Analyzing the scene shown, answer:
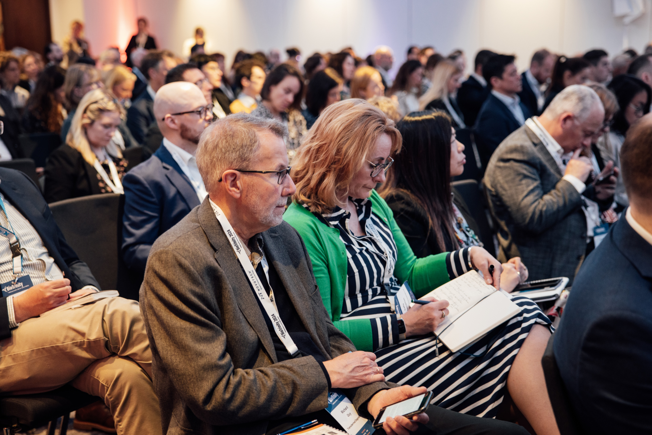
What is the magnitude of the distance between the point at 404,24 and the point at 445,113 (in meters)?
11.3

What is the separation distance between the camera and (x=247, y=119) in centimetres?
155

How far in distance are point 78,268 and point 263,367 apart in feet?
3.68

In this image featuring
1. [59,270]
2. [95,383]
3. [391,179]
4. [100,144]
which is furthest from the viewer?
[100,144]

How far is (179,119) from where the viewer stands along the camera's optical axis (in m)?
2.90

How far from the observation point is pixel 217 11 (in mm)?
14531

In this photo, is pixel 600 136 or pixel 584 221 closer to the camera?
pixel 584 221

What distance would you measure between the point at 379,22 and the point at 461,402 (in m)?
12.6

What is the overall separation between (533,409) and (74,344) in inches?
56.0

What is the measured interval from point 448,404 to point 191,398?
88cm

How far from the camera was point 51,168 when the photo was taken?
124 inches

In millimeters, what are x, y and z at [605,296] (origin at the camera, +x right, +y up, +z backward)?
(545, -153, -1084)

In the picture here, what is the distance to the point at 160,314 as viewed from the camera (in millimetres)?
1331

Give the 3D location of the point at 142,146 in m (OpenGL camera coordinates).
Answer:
(-1.34, 0.52, -4.05)

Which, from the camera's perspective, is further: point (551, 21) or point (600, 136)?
point (551, 21)

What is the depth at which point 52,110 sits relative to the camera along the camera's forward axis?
532 cm

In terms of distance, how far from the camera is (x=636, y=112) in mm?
4047

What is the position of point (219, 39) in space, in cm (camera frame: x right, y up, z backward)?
(-280, 470, -1468)

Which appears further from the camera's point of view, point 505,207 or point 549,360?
point 505,207

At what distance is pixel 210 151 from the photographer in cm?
153

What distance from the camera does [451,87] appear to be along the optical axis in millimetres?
6637

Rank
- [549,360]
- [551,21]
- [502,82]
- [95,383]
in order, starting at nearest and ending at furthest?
[549,360] → [95,383] → [502,82] → [551,21]

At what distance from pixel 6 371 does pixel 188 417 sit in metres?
0.69
